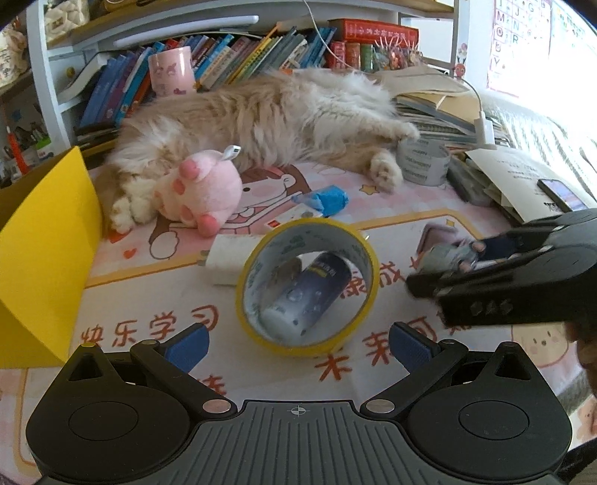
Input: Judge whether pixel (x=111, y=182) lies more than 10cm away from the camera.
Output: yes
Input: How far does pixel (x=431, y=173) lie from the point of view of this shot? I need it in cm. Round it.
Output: about 33cm
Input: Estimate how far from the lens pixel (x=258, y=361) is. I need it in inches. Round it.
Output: about 7in
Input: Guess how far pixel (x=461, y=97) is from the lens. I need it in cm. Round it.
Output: about 39cm
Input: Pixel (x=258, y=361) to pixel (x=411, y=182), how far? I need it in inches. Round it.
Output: about 12in
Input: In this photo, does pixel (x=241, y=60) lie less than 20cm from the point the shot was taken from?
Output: no
